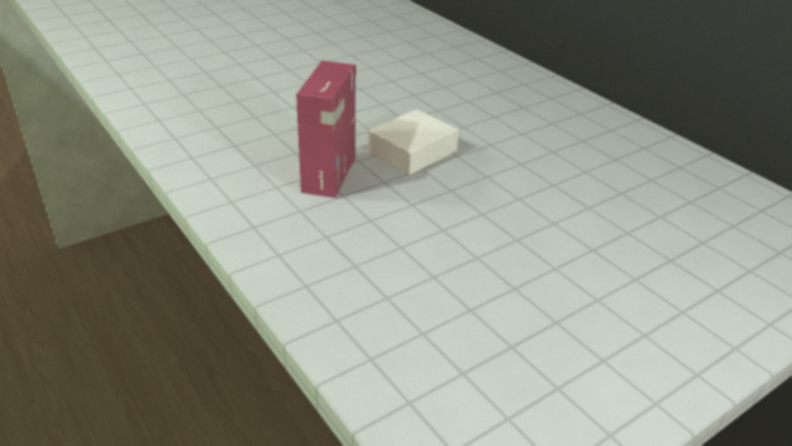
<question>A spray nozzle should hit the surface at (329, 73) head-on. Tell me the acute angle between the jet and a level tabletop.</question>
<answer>About 90°.</answer>
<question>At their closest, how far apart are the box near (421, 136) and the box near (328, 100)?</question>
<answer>About 21 mm.</answer>
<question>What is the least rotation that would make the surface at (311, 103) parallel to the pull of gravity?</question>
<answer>About 0°.</answer>
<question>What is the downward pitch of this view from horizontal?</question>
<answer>About 36°.</answer>
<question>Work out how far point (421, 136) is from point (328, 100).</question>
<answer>About 155 mm.</answer>
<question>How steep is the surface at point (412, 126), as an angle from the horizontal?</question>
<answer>About 0°.</answer>
